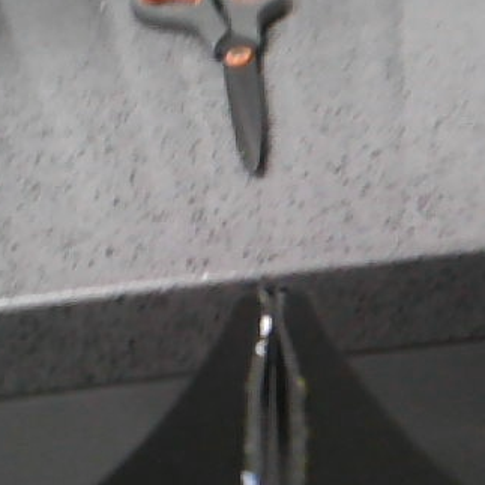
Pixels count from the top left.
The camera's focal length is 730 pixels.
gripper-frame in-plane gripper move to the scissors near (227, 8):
2.0cm left and 0.7cm up
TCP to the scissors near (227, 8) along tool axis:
26.7cm
